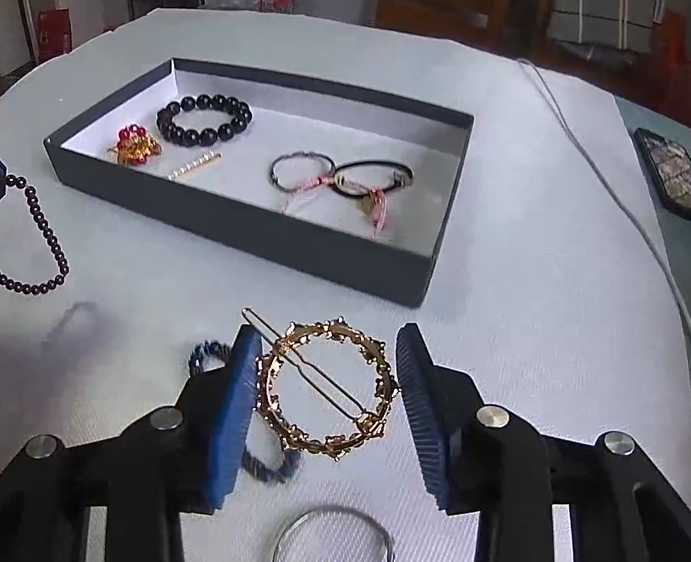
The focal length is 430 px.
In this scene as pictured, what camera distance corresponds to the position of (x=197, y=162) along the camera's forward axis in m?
0.30

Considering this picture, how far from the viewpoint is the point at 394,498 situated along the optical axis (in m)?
0.17

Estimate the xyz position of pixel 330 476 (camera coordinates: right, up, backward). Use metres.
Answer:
(-0.006, -0.085, -0.173)

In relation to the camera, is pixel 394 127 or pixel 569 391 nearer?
pixel 569 391

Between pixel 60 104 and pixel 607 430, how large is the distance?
0.57 metres

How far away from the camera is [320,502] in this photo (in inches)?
6.48

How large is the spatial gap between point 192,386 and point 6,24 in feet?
11.91

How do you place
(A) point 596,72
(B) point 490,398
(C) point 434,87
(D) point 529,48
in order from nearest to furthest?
(B) point 490,398 → (C) point 434,87 → (A) point 596,72 → (D) point 529,48

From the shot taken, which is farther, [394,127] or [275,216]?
[394,127]

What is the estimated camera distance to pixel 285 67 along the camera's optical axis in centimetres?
43.9

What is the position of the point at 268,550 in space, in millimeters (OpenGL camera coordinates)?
(-29, -111, -149)

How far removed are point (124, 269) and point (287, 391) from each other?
127mm

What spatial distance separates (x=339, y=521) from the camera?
0.522 feet

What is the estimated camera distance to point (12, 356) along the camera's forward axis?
18.7 centimetres

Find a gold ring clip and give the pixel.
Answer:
(328, 390)

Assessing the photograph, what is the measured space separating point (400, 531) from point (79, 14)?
2721mm

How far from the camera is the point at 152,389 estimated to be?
7.49 inches

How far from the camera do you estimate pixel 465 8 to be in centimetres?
99.2

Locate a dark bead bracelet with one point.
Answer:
(21,237)
